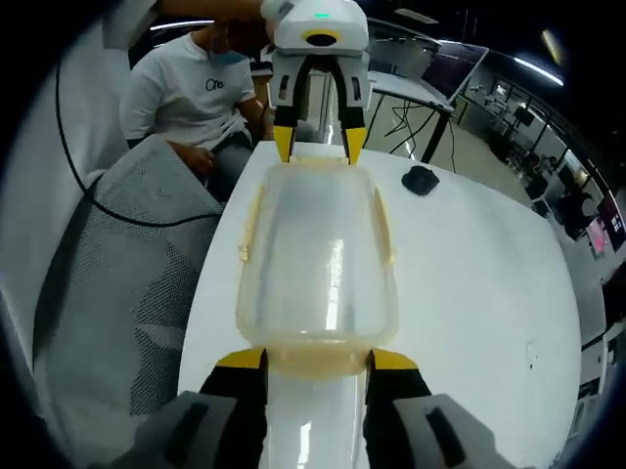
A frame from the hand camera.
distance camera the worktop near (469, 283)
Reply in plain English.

The worktop near (469, 283) sits 10.4 inches from the camera.

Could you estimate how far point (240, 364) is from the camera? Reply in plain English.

The distance between the lens and point (240, 364) is 3.3 inches.

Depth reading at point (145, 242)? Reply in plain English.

Along the camera's viewing axis, point (145, 242) is 7.6 inches out.

